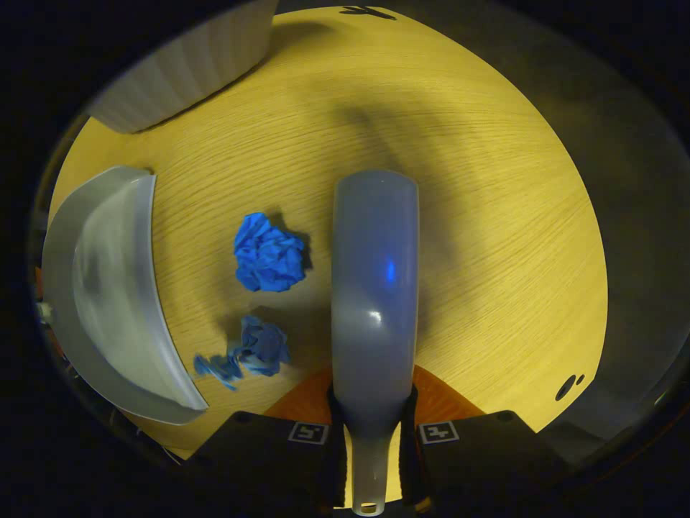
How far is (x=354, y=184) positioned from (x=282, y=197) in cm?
4.1

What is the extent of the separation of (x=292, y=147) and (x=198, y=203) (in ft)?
0.195

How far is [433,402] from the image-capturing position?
7.9 cm

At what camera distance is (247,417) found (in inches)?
2.50

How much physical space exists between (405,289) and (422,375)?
0.067 meters

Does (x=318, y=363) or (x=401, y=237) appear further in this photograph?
(x=318, y=363)

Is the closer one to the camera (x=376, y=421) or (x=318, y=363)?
(x=376, y=421)

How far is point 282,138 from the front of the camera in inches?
3.97

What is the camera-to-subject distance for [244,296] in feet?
0.361

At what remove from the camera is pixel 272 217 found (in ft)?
0.349

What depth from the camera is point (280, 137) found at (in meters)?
0.101

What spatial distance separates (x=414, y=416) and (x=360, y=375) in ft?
0.104

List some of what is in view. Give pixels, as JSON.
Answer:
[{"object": "larger blue wad", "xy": [268, 254]}]

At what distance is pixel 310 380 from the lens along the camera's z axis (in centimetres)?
10.6

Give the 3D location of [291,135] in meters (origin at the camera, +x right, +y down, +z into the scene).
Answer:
(-0.029, -0.072, 0.101)

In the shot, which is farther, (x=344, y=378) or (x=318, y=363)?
(x=318, y=363)

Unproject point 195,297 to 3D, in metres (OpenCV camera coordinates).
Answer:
(-0.085, 0.023, 0.108)

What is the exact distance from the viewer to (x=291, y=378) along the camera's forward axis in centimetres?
11.9
